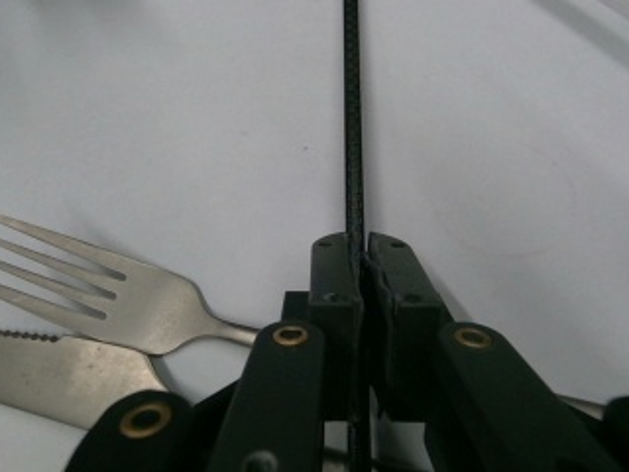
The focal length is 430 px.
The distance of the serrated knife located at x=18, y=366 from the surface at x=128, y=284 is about 1.3 inches.
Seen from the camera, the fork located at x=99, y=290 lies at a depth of 4.9 inches.
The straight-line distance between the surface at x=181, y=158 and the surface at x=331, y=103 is 2.1 inches.
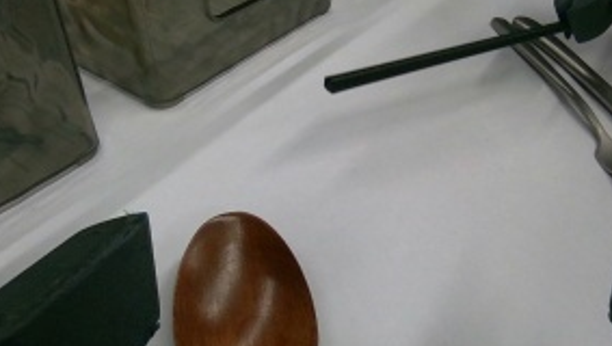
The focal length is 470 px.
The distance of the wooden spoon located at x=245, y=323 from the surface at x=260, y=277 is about 0.6 inches.
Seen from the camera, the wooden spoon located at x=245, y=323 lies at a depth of 5.6 inches.
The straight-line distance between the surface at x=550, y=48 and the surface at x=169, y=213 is 9.8 inches.
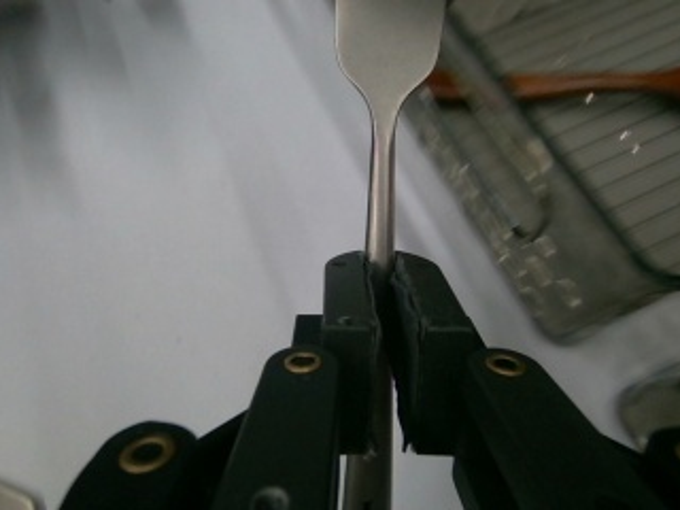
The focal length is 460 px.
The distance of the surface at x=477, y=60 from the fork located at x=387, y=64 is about 1.9 inches.
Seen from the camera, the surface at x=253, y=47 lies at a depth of 9.7 inches.
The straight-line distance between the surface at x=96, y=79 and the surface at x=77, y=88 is 0.4 inches.
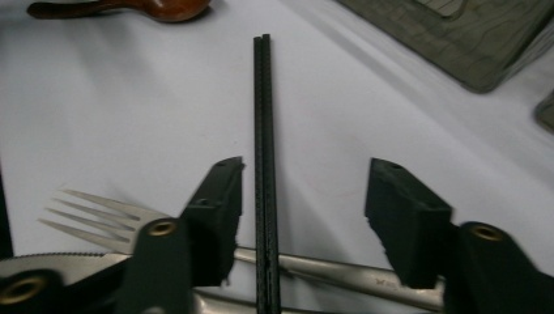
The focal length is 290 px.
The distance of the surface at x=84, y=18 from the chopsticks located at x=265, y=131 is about 8.8 inches.
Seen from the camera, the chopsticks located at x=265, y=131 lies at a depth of 6.6 inches.
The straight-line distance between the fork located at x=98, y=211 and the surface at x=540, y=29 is 9.5 inches.
